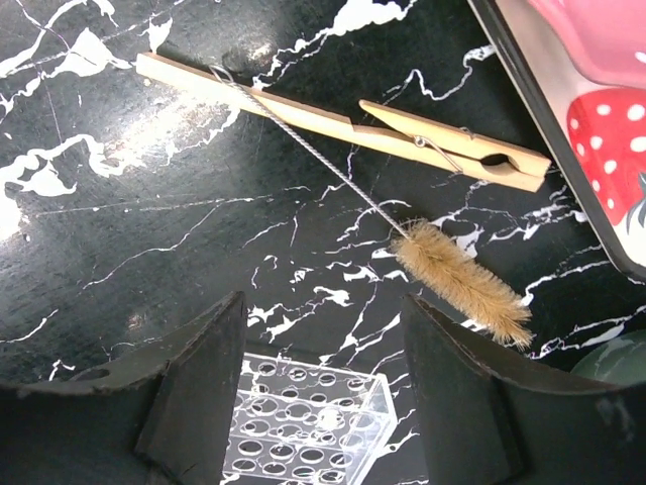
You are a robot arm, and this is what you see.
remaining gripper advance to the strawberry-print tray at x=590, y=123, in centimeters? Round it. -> 7 centimeters.
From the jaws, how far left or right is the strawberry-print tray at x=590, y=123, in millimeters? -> 120 millimeters right.
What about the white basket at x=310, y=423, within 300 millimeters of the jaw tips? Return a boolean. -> True
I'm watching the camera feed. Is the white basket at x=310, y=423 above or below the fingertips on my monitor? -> Below.
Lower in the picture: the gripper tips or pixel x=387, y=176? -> The gripper tips.
